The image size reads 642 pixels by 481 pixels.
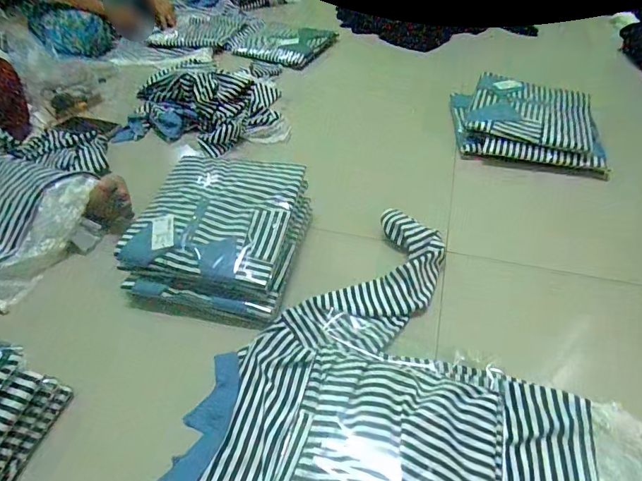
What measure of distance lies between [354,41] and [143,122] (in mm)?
755

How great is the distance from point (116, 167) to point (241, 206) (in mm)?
481

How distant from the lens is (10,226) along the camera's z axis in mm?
772

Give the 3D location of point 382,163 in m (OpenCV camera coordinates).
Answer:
(0.153, -0.191, 1.018)

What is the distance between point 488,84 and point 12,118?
1.166 m

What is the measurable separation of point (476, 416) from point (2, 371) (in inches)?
24.89

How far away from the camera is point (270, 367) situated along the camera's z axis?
62.0 centimetres

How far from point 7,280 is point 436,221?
812 millimetres

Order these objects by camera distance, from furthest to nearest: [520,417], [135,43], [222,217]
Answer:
[135,43], [222,217], [520,417]

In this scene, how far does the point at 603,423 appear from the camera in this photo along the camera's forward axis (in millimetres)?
538

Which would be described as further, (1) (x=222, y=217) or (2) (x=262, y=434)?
(1) (x=222, y=217)

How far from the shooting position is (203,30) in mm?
1446

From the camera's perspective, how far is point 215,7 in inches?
62.28

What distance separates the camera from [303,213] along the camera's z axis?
792 millimetres

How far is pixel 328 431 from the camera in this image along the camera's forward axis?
527mm

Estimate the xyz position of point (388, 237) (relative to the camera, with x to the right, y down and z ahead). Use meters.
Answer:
(0.125, -0.006, 0.764)

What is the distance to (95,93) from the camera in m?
1.196

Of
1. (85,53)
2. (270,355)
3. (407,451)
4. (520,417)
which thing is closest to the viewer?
(407,451)

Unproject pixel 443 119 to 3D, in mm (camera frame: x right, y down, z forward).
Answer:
(325, -322, 1087)

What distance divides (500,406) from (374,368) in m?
0.174

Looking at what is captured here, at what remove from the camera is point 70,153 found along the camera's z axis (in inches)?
38.47

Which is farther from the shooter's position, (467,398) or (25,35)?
(25,35)

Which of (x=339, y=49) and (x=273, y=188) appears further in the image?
(x=339, y=49)
